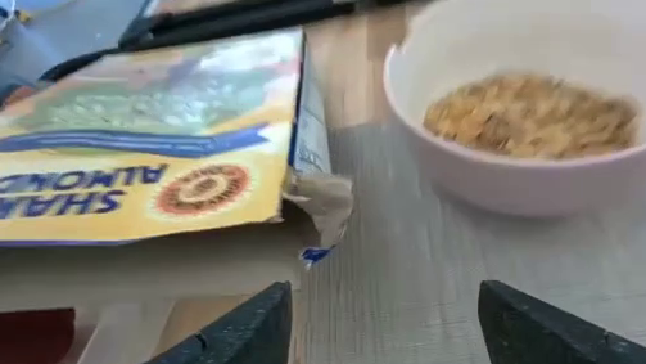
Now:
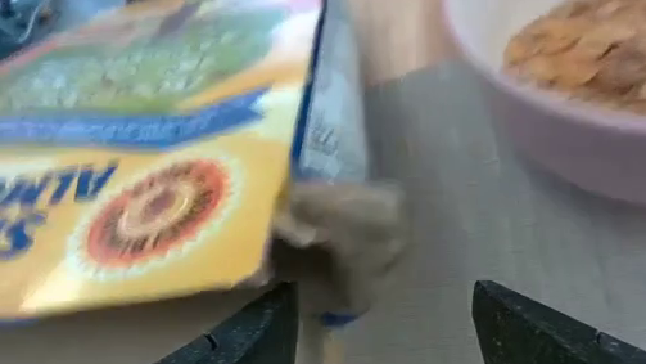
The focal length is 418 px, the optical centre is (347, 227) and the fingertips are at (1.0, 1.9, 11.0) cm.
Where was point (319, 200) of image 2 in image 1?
[307, 183]
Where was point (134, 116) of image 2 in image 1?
[170, 136]
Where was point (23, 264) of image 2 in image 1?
[118, 214]
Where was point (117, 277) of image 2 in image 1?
[188, 219]
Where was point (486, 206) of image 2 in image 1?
[411, 218]
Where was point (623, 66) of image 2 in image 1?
[497, 128]
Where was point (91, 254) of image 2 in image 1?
[166, 209]
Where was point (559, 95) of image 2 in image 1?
[458, 144]
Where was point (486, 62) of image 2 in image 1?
[412, 120]
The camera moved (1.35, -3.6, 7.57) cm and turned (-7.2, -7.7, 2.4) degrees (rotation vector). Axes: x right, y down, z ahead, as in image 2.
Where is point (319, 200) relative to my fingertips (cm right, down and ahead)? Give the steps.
Same point in image 1: (307, 183)
Lens distortion: small
With the camera's turn undone = (307, 183) rotated by (7.2, 7.7, -2.4) degrees = (360, 130)
Shift in y = 130 - 200 = -70 px
Pixels from centre = 130 - 227 = -97 px
Depth = (focal length × move down - pixels from centre × move ahead) / shift = (418 × (-3.6) - (-97) × 7.57) / (-70) = (-1504.8 - (-734.29)) / (-70) = -770.51 / (-70) = 11.0 cm
Right of the camera = (x - centre x) × depth / focal length = (319 - 347) × 11.0 / 418 = -0.7 cm
Down from the camera = (y - centre y) × depth / focal length = (200 - 227) × 11.0 / 418 = -0.7 cm
From the fingertips = (right, down, depth) - fingertips = (-0.7, -0.7, 11.0) - (1.0, 1.9, 11.0) = (-1.7, -2.6, 0.0) cm
Between the fingers? no
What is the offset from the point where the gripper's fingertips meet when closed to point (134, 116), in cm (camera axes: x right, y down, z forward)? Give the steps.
Same point in image 1: (170, 136)
Lens distortion: small
With the camera's turn undone = (170, 136) rotated by (7.2, 7.7, -2.4) degrees = (224, 91)
Shift in x = 224 - 134 = 90 px
Pixels from centre = 224 - 347 = -123 px
Depth = (focal length × move right - pixels from centre × move ahead) / shift = (418 × 1.35 - (-123) × 7.57) / 90 = (564.3 - (-931.11)) / 90 = 1495.41 / 90 = 16.6 cm
Right of the camera = (x - centre x) × depth / focal length = (134 - 347) × 16.6 / 418 = -8.5 cm
Down from the camera = (y - centre y) × depth / focal length = (116 - 227) × 16.6 / 418 = -4.4 cm
From the fingertips = (right, down, depth) - fingertips = (-8.5, -4.4, 16.6) - (1.0, 1.9, 11.0) = (-9.5, -6.3, 5.6) cm
Between the fingers? no
